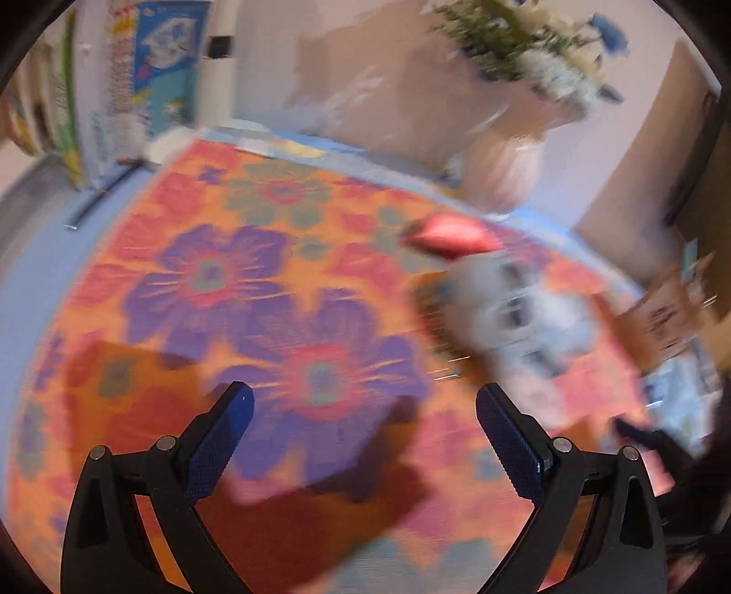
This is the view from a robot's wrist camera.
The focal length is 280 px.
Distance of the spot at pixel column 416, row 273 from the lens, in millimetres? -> Approximately 197 mm
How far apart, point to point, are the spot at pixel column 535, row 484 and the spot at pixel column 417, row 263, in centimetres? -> Approximately 17 cm
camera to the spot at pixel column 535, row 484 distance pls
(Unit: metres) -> Approximately 0.06 m
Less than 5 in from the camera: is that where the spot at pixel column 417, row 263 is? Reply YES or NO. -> NO
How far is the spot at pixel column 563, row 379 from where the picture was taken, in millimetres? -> Approximately 175 mm
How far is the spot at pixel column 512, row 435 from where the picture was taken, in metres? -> Approximately 0.08 m
